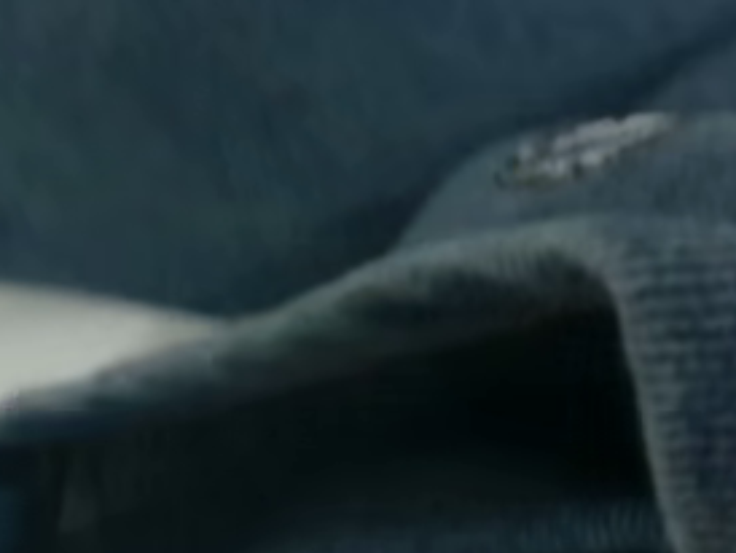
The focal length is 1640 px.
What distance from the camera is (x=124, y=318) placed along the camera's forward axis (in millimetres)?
287

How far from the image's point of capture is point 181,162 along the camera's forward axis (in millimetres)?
293

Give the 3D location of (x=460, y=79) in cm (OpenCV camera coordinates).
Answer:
(1.7, -3.6, 30.7)

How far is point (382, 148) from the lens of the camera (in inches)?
11.86

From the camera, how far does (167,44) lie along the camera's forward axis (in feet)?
0.967

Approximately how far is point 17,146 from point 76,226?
0.017m

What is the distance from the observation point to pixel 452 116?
0.306 m

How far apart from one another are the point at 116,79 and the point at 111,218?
0.082 ft

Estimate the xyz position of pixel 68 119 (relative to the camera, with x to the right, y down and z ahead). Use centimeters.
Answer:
(-5.3, -2.8, 28.8)

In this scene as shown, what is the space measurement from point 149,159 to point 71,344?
0.036m

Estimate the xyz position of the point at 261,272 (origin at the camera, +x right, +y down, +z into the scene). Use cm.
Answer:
(-1.9, -0.1, 29.4)

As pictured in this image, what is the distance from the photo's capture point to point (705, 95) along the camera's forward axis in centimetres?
31.7

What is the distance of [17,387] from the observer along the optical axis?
10.94 inches

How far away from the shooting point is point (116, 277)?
0.287 meters

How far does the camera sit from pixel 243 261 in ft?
0.961
